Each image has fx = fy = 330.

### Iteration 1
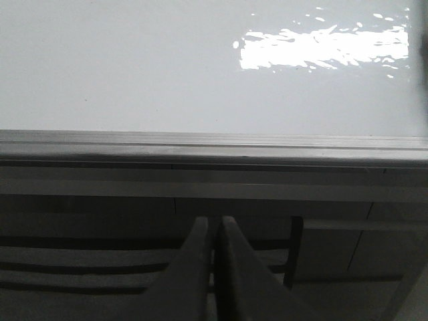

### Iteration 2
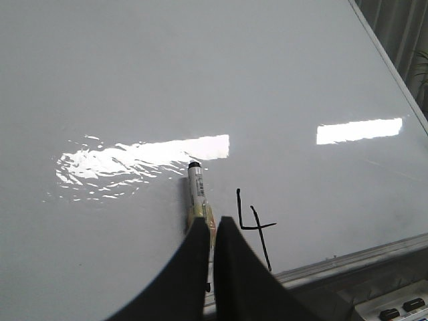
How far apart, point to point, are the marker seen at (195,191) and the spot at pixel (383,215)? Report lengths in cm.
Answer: 28.9
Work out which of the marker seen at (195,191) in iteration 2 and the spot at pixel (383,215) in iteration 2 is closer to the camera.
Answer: marker seen at (195,191) in iteration 2
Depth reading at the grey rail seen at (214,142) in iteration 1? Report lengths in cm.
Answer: 23.7
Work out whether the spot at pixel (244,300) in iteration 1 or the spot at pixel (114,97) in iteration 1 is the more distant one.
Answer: spot at pixel (114,97) in iteration 1
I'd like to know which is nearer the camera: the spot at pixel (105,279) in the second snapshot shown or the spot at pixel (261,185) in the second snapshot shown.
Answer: spot at pixel (105,279) in the second snapshot shown
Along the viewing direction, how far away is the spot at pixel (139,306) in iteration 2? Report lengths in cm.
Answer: 6.4
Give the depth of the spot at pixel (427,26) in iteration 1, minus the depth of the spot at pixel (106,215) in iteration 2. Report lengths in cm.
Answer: -7.3
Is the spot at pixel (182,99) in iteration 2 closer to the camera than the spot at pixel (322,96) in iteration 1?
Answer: no
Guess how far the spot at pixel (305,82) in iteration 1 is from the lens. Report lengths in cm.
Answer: 24.6
